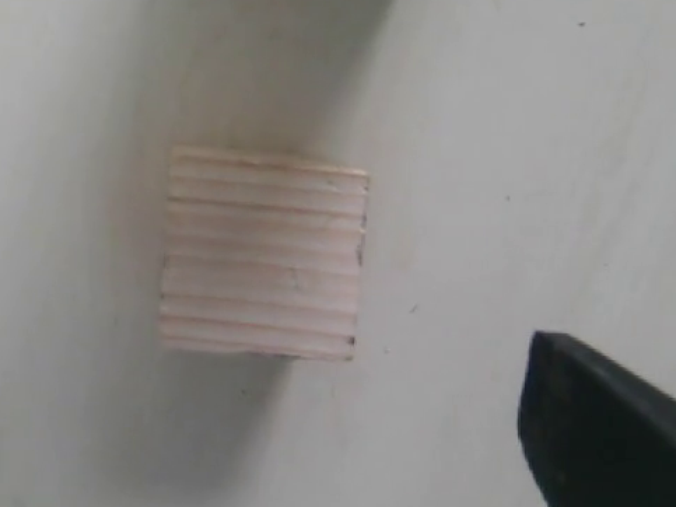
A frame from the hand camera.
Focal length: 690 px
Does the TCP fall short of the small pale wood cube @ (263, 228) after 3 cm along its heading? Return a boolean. true
